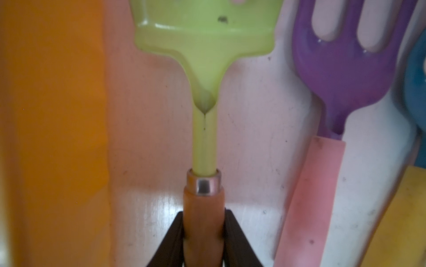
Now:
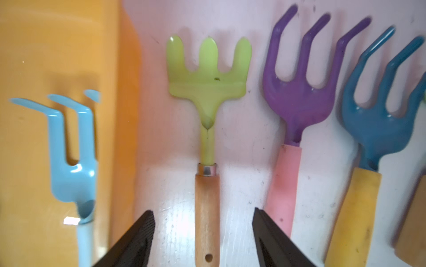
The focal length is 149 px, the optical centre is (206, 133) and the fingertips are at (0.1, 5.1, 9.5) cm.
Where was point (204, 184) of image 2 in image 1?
[197, 210]
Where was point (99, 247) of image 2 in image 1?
out of view
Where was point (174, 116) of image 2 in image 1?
[159, 96]
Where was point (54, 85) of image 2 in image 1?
out of view
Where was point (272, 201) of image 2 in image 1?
[298, 215]
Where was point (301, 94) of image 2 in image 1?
[348, 59]
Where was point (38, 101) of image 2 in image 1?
out of view
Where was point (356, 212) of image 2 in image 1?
[411, 227]
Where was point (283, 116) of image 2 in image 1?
[320, 94]
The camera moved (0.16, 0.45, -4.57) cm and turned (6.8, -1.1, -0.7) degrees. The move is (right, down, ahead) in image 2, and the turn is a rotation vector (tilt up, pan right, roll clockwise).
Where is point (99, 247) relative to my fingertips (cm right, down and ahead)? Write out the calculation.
Match in image 1: out of view, so can't triangulate
Depth ≈ 8.0 cm
Right of the camera ≈ -5.7 cm
Down from the camera ≈ 5.7 cm
From the fingertips = (right, down, depth) - fingertips = (-5.7, 5.7, 8.0) - (0.1, 5.1, 9.5) = (-5.8, 0.6, -1.5) cm
Would closing now pinch that exact spot? no
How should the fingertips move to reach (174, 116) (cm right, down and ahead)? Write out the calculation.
Match in image 1: (159, 96)
Lens distortion: small
Corrected for the turn = (159, 96) rotated by (-6.8, 1.1, 0.7) degrees = (163, 114)
Parallax in x = 163 - 174 = -11 px
Pixels from centre = 163 - 206 = -43 px
Depth = (focal length × move right - pixels from centre × move ahead) / parallax = (149 × 0.16 - (-43) × (-4.57)) / (-11) = (23.84 - 196.51) / (-11) = -172.67 / (-11) = 15.7 cm
Right of the camera = (x - centre x) × depth / focal length = (174 - 206) × 15.7 / 149 = -3.4 cm
Down from the camera = (y - centre y) × depth / focal length = (116 - 133) × 15.7 / 149 = -1.8 cm
From the fingertips = (right, down, depth) - fingertips = (-3.4, -1.8, 15.7) - (0.1, 5.1, 9.5) = (-3.5, -6.9, 6.2) cm
Would closing now pinch that exact spot? no
